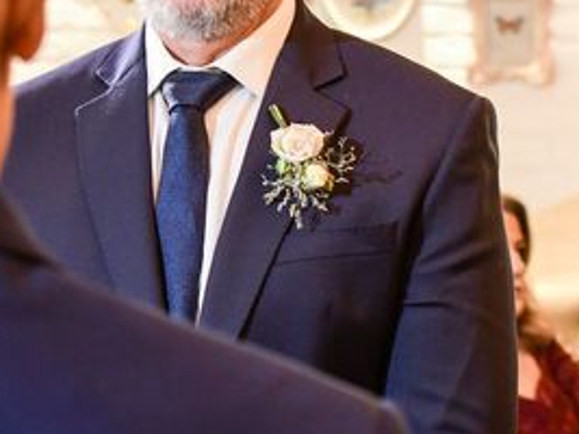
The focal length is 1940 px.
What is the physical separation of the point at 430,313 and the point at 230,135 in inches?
11.0

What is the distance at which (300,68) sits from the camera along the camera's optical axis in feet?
6.48

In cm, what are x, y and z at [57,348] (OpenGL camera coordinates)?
(-10, -5, -80)

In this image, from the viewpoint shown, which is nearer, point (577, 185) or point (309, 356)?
point (309, 356)

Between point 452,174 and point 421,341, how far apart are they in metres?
0.17

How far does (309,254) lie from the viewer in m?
1.86

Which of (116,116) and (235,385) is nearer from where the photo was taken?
(235,385)

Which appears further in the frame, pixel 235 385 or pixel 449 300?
pixel 449 300

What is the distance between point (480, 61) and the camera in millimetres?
6802

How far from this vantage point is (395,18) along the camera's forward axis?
680cm

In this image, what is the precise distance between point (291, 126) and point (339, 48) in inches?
5.7

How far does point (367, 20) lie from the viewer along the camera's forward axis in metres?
6.83

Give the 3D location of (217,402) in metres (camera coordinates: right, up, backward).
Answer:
(-0.03, -0.08, -0.81)

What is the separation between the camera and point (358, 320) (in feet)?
6.07

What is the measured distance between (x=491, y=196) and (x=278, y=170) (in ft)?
0.72

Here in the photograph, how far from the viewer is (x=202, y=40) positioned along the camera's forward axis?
197 cm

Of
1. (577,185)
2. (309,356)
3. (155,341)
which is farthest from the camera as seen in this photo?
(577,185)

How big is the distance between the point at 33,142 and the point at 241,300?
0.32 meters

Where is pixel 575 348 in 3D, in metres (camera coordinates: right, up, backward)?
(0.81, -0.37, -5.56)

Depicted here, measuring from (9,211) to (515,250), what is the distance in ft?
12.8

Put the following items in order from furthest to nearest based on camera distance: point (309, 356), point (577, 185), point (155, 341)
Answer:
point (577, 185) → point (309, 356) → point (155, 341)

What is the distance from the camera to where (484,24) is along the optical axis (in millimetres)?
6778

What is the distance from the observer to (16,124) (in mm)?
2036
